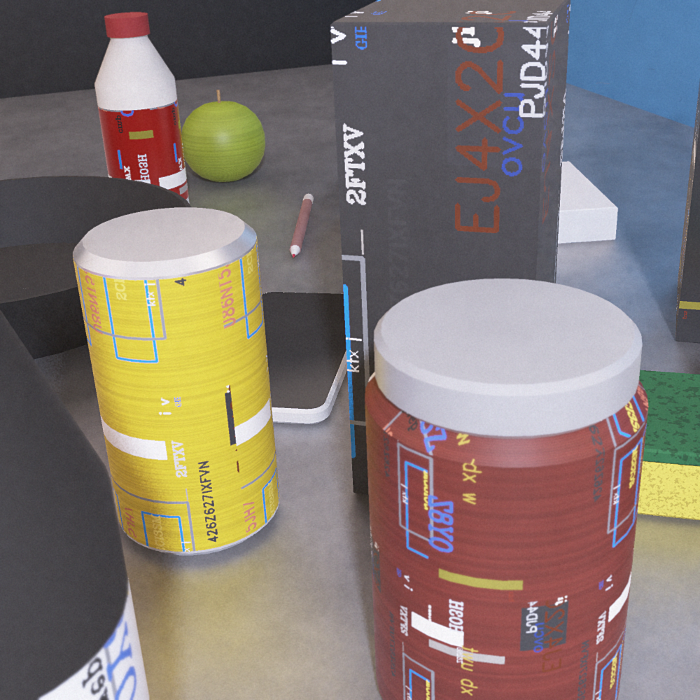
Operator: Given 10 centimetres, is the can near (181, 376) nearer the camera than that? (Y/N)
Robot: N
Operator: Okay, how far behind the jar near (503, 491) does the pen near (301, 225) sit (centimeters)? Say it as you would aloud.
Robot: forty-seven centimetres
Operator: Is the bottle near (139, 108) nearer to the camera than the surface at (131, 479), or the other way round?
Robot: the surface at (131, 479)
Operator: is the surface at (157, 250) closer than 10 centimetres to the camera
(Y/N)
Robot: N
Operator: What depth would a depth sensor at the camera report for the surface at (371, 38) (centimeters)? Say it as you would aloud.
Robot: thirty-four centimetres
